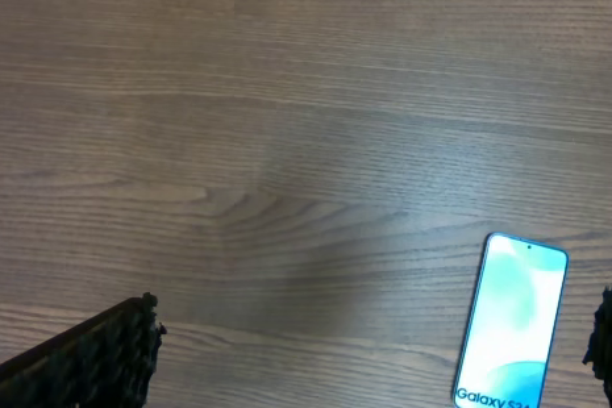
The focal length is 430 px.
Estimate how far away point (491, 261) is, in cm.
38.5
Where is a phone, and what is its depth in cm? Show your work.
Position in the image: (499, 381)
Endpoints: (470, 318), (552, 336)
Size in pixels = √((552 - 470)² + (336 - 318)²) = 84 px
Physical size ≈ 7.5 cm
Distance from the camera = focal length · physical size / size in pixels = 430 · 7.5 / 84 = 38.4 cm
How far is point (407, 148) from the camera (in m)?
0.404
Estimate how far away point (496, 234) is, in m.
0.389
